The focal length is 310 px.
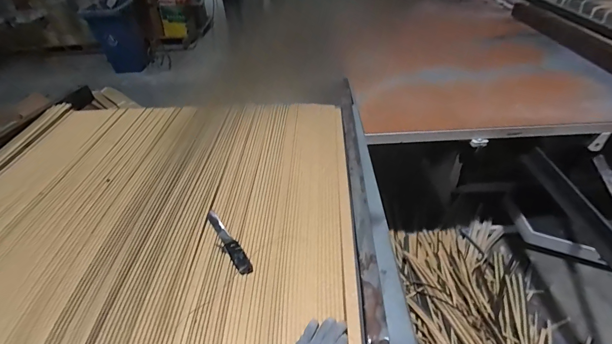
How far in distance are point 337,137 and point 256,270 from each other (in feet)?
1.71

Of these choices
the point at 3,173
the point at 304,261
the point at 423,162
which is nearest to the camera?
the point at 304,261

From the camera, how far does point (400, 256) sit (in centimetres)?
161.9

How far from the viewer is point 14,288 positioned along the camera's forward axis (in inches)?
25.53

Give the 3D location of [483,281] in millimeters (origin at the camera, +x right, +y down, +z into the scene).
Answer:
(875, 539, 1524)

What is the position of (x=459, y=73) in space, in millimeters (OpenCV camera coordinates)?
(653, -421, 1318)

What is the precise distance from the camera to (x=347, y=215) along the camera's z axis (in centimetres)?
75.0

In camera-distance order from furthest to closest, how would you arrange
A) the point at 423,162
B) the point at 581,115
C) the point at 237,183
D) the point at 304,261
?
the point at 423,162, the point at 581,115, the point at 237,183, the point at 304,261

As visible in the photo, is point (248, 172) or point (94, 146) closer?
point (248, 172)

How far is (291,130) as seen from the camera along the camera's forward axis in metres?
1.07

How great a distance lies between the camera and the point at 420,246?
1.67m

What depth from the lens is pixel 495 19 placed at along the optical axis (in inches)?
81.96

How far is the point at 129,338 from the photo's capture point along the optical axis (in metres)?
0.57

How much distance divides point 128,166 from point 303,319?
2.354ft

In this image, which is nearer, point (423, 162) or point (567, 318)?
point (567, 318)

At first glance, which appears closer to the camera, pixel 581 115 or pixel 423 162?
pixel 581 115

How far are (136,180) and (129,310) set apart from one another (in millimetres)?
413

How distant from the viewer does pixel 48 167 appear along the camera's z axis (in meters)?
1.03

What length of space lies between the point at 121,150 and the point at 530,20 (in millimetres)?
2342

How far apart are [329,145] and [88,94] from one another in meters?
1.23

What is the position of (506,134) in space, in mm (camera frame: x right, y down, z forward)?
(757, -142, 1169)

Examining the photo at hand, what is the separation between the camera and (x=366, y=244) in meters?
0.70

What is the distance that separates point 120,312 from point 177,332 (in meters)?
0.13
